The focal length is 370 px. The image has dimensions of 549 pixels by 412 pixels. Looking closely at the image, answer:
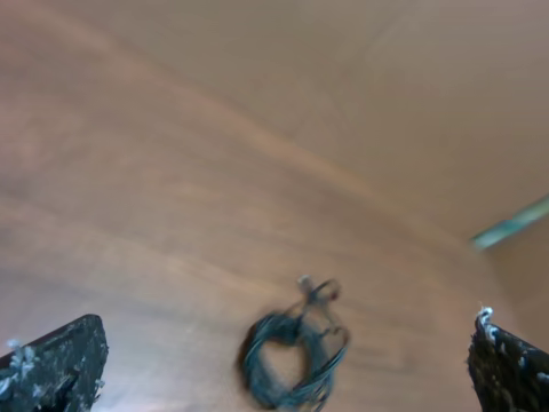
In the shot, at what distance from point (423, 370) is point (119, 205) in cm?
53.5

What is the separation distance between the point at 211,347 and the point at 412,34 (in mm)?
600

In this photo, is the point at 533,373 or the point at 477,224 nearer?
the point at 533,373

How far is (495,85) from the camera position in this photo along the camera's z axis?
28.07 inches

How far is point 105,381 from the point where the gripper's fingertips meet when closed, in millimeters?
312

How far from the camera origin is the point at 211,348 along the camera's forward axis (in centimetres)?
41.3

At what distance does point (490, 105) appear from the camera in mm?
748

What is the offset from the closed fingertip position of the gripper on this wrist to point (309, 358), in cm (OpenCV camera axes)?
(4.2, 16.4, 38.4)

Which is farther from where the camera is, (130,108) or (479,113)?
(479,113)

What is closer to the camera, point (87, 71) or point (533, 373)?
point (533, 373)

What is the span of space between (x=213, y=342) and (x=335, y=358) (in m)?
0.165

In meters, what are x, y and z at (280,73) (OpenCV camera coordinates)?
(0.013, -0.246, 0.691)

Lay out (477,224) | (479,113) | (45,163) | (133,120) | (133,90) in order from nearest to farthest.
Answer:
(45,163) < (133,120) < (133,90) < (479,113) < (477,224)

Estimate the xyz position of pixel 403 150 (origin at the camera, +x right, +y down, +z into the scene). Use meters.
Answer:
(0.293, -0.126, 0.829)

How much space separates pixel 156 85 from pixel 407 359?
619 mm

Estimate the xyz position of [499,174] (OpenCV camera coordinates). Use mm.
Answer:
(559, -78, 889)

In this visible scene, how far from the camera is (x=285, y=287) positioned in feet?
1.747

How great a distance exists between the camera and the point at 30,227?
38.0 centimetres

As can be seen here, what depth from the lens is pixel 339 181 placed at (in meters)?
0.815

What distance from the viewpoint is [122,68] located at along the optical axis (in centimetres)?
61.1

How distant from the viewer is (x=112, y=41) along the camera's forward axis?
2.086 ft

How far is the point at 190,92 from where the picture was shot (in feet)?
2.242

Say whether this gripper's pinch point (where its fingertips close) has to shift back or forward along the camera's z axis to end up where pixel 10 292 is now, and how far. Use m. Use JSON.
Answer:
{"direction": "forward", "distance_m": 0.242}

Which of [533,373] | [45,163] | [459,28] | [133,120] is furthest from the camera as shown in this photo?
[459,28]

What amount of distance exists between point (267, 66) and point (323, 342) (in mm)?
482

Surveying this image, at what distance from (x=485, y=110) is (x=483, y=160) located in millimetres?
147

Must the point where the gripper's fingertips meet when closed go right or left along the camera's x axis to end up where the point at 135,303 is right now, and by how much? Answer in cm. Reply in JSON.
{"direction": "left", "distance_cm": 14.8}
